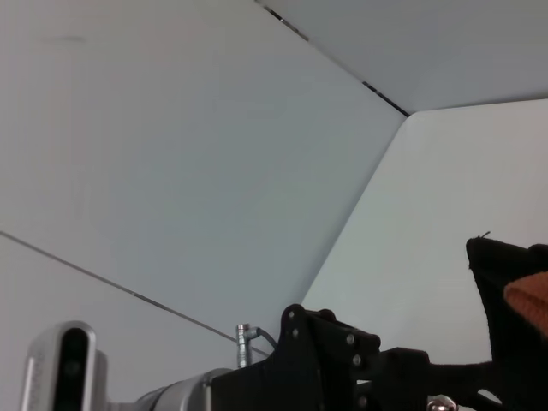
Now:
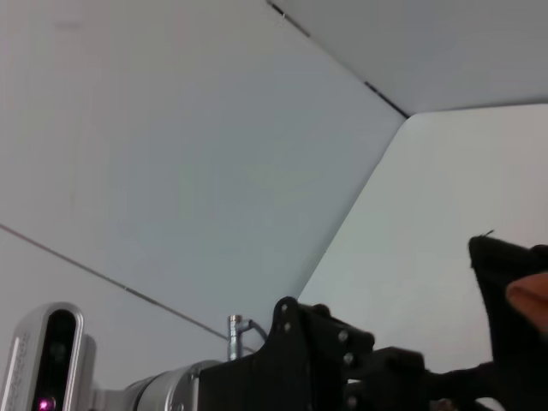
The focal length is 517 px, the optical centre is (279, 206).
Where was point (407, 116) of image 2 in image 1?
[407, 114]
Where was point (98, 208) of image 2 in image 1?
[104, 215]
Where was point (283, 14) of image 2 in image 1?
[281, 20]
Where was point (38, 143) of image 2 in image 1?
[43, 153]
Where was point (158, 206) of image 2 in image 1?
[163, 212]
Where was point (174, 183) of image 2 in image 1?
[177, 189]
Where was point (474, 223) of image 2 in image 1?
[474, 223]
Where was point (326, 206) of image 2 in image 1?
[329, 207]
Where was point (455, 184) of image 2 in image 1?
[455, 182]
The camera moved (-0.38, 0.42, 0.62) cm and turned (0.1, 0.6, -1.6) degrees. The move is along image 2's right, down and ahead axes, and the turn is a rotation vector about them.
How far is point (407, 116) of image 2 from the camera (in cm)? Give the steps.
Same point in image 1: (407, 114)
Lens distortion: small
With the camera's turn undone = (407, 114) rotated by (-0.1, -0.6, 1.6) degrees = (404, 119)
Disparity in x = 404 - 407 = -3 px, too small to triangulate
Depth ≈ 76.1 cm
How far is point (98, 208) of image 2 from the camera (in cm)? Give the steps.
Same point in image 1: (104, 215)
Lens distortion: small
With the camera's turn undone = (104, 215) rotated by (-0.1, -0.6, 1.6) degrees = (98, 211)
Disparity in y = 211 - 208 = 3 px, too small to triangulate
Depth ≈ 63.2 cm
